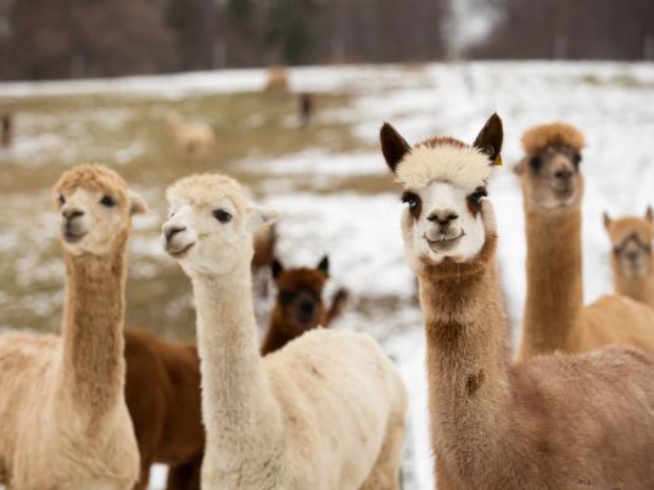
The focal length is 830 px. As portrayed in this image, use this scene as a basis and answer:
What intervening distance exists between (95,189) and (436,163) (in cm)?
216

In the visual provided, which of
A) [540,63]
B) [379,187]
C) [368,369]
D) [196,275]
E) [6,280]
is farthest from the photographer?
[540,63]

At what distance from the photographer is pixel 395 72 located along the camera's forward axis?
106 ft

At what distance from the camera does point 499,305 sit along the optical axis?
2.98 m

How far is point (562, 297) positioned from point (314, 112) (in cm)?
2123

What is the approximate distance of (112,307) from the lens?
4274 millimetres

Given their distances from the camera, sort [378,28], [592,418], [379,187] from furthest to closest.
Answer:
[378,28] > [379,187] > [592,418]

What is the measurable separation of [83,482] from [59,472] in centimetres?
13

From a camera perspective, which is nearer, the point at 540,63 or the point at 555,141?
the point at 555,141

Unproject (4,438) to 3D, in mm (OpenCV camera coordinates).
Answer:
(-1698, 1019, 4364)

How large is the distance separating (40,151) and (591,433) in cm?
2106

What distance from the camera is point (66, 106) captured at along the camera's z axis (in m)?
27.3

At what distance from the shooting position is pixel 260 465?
358 centimetres

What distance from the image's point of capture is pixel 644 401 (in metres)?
3.11

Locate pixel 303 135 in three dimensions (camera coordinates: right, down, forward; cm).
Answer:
(-64, -301, 2291)

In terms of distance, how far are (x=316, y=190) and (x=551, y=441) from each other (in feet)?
45.7

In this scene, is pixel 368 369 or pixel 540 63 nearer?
pixel 368 369

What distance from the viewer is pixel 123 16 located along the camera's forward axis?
4210 cm

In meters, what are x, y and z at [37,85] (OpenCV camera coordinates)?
(-11.57, -6.37, 33.14)

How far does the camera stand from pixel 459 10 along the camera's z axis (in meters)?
39.8

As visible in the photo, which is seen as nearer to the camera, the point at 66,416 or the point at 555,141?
the point at 66,416

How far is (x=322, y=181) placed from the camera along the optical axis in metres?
17.4

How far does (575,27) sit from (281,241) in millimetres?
30038
